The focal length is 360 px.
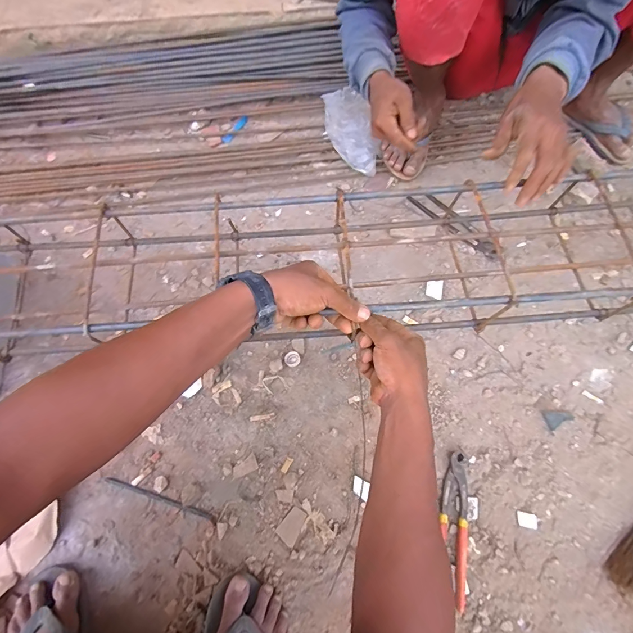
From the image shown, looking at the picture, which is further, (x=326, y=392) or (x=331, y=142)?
(x=331, y=142)

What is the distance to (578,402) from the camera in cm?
64.5

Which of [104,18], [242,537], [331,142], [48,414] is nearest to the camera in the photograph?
[48,414]

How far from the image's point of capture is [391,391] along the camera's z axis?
39.7 cm

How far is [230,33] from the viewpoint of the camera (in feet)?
3.216

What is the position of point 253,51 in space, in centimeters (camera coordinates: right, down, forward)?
(-16.7, -70.8, 96.0)

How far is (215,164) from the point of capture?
0.879 meters

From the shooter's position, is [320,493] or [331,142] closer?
[320,493]

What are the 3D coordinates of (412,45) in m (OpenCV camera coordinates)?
(0.161, -0.453, 0.600)

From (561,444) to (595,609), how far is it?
0.753 ft

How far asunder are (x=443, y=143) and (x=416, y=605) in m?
0.911

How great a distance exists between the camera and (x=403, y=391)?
1.270 ft

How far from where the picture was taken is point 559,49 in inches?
19.78

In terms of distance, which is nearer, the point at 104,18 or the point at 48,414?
the point at 48,414

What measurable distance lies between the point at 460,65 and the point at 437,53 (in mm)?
138

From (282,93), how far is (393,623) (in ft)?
3.493

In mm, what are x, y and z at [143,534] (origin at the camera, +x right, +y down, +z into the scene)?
(-280, 352, 581)

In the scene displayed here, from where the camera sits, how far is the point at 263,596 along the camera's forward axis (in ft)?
1.737

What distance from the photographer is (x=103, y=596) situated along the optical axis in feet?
1.792

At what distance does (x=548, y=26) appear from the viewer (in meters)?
0.572

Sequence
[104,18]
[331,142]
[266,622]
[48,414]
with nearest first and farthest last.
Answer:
[48,414] < [266,622] < [331,142] < [104,18]

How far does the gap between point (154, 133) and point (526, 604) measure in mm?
1207

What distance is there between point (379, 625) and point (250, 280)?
332 mm
